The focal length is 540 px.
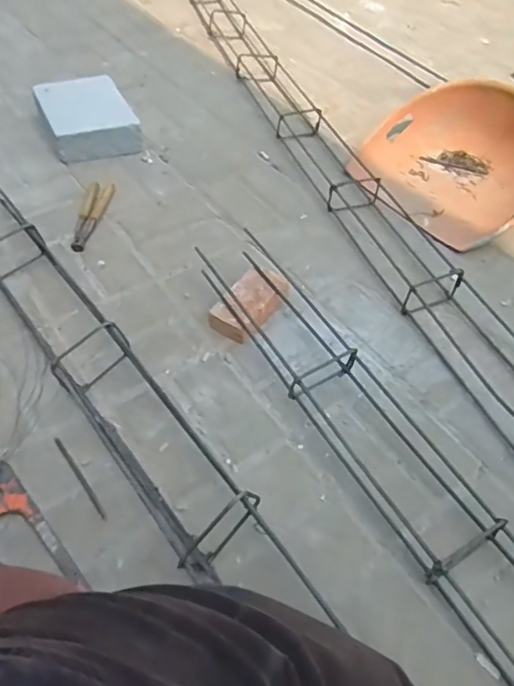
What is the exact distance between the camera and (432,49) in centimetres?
173.7

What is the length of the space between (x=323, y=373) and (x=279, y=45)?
4.139ft

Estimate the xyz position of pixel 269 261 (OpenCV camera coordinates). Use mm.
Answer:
(24, -160, 1056)

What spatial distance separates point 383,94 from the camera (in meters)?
1.51

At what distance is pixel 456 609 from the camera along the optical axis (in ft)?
2.23

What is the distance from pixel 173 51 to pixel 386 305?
1.17 metres

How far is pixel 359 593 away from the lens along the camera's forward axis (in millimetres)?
695

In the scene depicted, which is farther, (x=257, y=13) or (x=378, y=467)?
(x=257, y=13)

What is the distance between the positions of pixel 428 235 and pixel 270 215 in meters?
0.34

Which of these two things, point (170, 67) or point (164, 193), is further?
point (170, 67)

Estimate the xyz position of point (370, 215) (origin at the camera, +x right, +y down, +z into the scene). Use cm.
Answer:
(24.7, -27.8, 116.8)

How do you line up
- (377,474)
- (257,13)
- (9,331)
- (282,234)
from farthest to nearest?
(257,13) > (282,234) > (9,331) > (377,474)

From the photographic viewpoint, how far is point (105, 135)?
4.137ft

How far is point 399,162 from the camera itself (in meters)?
1.32

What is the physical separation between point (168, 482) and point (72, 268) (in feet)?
1.63

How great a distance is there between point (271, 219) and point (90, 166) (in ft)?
1.50

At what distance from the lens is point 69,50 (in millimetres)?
1631

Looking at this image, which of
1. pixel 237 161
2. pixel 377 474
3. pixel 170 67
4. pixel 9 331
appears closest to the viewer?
pixel 377 474

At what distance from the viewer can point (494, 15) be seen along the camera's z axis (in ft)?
6.23

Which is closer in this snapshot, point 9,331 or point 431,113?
point 9,331

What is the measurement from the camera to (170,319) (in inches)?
38.84

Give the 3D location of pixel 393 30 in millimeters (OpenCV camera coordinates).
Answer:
(462, -1058, 1821)

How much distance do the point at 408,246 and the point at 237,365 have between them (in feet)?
1.53
